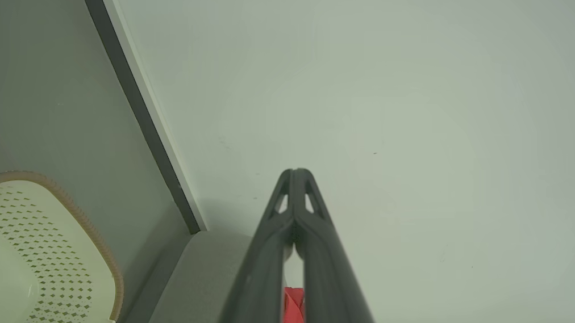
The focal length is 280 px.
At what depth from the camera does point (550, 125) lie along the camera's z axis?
544 mm

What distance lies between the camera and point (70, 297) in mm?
414

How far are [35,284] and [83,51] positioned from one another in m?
0.438

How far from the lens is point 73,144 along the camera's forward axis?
20.67 inches

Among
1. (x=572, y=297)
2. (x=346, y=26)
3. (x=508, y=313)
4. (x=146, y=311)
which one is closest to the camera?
(x=346, y=26)

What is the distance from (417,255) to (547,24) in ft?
1.993

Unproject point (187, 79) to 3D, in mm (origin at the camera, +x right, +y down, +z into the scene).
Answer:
(-217, -179, 603)

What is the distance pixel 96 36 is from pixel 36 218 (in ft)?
1.380

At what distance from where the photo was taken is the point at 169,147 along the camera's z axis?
27.37 inches

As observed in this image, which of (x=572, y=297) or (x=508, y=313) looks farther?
(x=508, y=313)

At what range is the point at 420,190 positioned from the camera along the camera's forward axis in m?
0.665

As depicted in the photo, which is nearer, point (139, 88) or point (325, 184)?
point (139, 88)

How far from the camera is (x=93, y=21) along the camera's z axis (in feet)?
1.792

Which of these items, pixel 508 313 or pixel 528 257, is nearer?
pixel 528 257

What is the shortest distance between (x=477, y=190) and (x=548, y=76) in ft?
0.908

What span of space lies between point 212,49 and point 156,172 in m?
0.366

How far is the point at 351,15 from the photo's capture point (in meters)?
0.524

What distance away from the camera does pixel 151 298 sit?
644mm

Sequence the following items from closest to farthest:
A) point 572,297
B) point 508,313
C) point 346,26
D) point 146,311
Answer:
1. point 346,26
2. point 146,311
3. point 572,297
4. point 508,313

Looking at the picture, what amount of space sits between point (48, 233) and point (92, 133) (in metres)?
0.259

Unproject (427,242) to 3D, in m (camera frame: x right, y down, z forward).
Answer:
(0.389, 0.224, 0.741)

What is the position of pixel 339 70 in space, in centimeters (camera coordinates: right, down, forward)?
(11.0, -19.1, 57.7)

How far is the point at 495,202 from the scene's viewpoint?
2.105 ft
